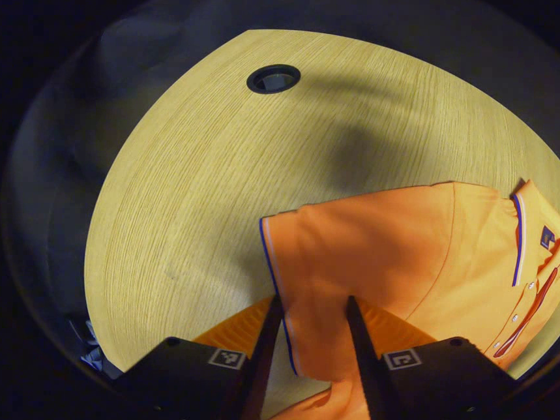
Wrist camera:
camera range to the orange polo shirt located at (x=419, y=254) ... 4.9 in
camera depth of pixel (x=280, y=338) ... 5.2 in
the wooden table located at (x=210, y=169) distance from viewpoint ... 6.5 in
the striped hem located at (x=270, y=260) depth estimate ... 5.7 in
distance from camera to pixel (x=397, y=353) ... 2.2 in
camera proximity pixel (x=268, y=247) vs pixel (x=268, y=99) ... Pixel (x=268, y=247)
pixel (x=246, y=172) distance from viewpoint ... 6.2 in
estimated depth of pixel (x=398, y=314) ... 4.7 in
